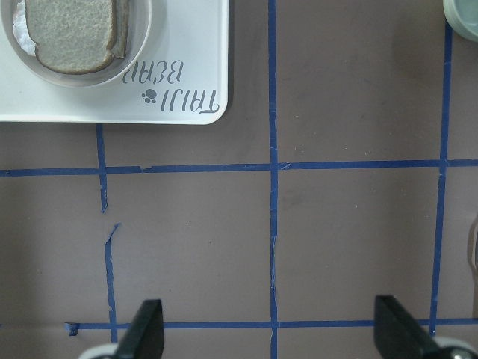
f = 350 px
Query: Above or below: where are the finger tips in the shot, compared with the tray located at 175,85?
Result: Below.
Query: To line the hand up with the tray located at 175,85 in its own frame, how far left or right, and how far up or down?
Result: Left by 0.103 meters and up by 0.158 meters.
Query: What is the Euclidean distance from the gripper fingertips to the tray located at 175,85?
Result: 0.383 meters.
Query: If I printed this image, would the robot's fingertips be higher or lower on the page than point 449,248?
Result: Lower.
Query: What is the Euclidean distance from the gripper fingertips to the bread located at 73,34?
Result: 0.426 meters.
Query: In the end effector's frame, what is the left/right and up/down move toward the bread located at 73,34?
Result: Left by 0.223 meters and up by 0.215 meters.
